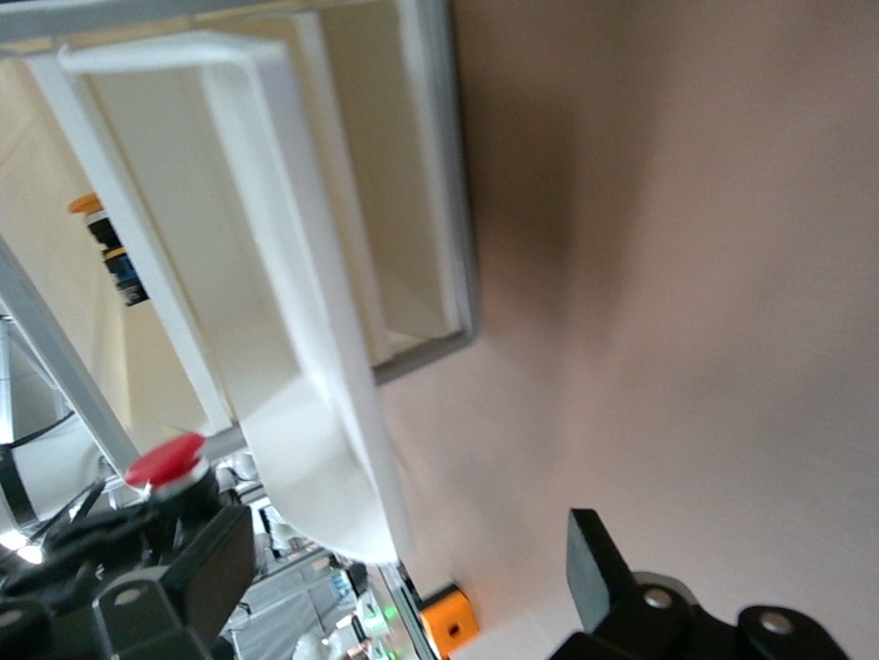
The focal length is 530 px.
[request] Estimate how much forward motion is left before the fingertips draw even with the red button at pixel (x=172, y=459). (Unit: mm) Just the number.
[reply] 180
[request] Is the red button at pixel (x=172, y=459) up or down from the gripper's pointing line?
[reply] down
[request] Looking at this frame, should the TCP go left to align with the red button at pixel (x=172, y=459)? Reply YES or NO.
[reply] YES
